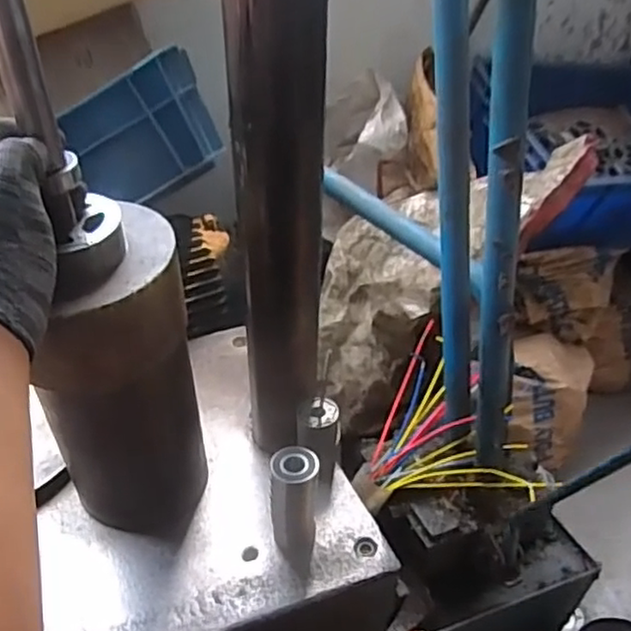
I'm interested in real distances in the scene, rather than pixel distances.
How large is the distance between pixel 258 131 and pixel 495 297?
0.791 feet

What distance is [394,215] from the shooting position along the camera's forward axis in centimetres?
77.9

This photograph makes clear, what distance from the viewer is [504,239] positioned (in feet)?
1.866

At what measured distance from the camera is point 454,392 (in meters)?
0.697

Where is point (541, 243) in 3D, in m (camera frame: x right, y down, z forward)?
(0.347, -0.090, 1.158)

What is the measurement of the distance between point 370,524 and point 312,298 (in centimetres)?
21.0

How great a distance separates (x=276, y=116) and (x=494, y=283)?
0.755ft

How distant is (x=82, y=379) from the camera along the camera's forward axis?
1.501 feet

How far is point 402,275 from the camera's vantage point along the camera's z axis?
0.837m

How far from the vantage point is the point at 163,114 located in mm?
753

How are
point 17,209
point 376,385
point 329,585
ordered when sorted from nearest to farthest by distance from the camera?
point 17,209
point 329,585
point 376,385

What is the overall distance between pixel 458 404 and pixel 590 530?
585mm

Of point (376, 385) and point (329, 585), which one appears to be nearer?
point (329, 585)

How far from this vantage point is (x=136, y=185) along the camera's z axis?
0.770m

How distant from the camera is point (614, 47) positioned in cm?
141.2

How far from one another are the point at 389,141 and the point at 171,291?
66.9cm

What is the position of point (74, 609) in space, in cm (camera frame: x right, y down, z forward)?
(-20.7, 25.3, 50.3)

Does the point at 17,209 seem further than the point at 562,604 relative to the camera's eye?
No

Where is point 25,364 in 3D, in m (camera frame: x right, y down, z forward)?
(-0.169, 0.030, 0.368)

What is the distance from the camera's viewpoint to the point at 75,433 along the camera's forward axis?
506mm

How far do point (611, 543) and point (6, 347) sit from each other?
41.12 inches

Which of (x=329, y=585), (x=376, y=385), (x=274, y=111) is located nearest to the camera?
(x=274, y=111)
